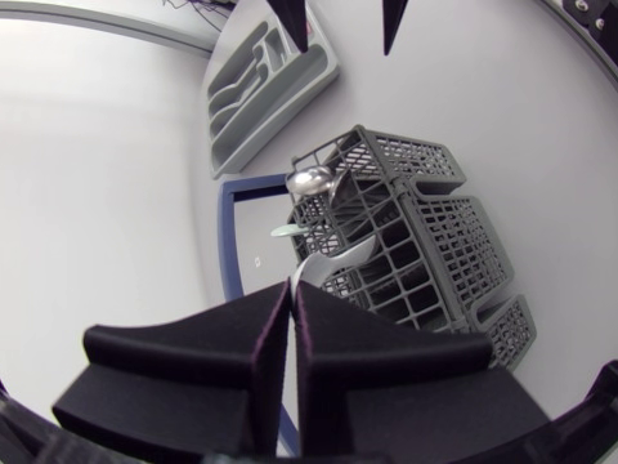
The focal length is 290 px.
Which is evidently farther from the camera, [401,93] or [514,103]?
[401,93]

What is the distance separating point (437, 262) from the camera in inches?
6.28

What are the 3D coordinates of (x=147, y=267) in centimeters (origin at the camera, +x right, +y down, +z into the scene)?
(-41.4, 9.8, 66.9)

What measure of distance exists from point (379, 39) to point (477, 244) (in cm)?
33.0

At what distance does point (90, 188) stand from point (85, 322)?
1.181 feet

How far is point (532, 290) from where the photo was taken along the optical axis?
0.730 feet

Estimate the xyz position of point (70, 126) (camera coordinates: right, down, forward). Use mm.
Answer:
(-725, -304, 623)

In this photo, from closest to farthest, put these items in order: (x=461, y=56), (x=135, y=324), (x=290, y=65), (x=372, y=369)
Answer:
(x=372, y=369) → (x=461, y=56) → (x=290, y=65) → (x=135, y=324)

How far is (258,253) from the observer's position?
1.826 feet

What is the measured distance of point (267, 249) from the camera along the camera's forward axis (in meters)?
0.536

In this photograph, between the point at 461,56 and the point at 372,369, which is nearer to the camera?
the point at 372,369

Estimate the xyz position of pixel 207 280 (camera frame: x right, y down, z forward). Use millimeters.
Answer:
(-263, 130, 727)

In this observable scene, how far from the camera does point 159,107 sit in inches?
34.75

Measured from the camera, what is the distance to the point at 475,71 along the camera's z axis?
0.257m

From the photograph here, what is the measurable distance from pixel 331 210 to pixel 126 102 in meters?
0.978

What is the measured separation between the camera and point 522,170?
0.759ft

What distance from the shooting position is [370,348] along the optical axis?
4.6 centimetres

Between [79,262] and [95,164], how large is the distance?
0.973ft

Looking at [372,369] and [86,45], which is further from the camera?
[86,45]

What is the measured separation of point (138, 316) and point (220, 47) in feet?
2.720

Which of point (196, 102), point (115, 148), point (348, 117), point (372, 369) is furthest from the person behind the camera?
point (196, 102)

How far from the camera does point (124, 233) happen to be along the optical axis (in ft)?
2.158

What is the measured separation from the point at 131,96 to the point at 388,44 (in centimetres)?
99.6
